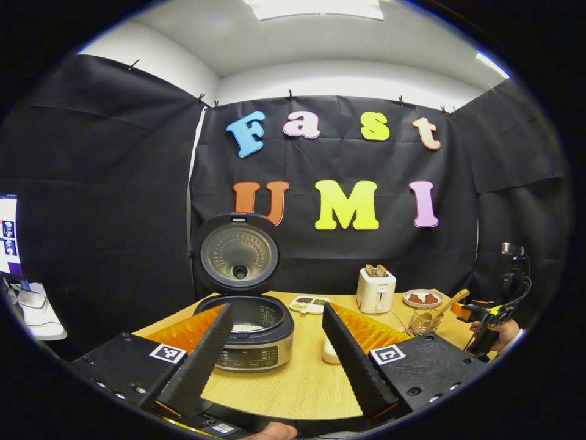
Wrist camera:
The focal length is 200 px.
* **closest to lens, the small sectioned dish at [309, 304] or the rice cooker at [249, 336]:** the rice cooker
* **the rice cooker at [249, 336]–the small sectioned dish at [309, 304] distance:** 18.7 in
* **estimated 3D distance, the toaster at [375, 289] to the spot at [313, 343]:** 11.6 in
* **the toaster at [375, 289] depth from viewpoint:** 23.1 in
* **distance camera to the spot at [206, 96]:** 40.8 in
